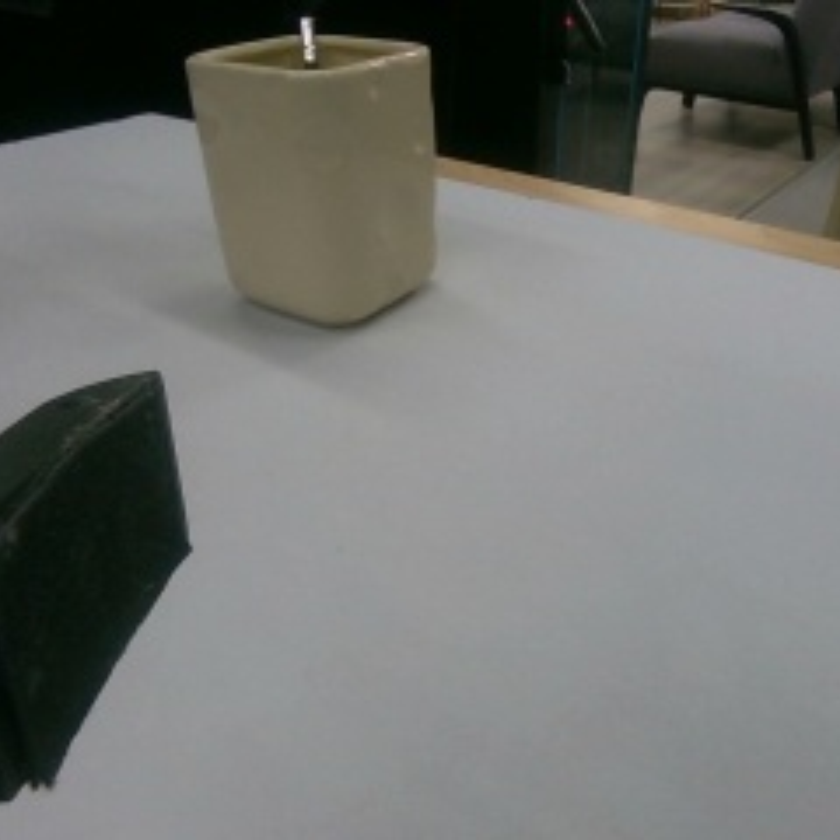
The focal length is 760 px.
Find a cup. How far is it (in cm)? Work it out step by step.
Position in the image: (316, 131)
Edge pixels: (308, 69), (323, 324)
Apparent span = √((323 - 308)² + (324 - 69)²) = 255 px
Real span ≈ 10.4 cm
Distance = focal length × real span / apparent span = 760 × 10.4 / 255 = 31.0 cm
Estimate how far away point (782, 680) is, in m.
0.189
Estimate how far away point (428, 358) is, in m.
0.323
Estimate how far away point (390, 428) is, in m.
0.281
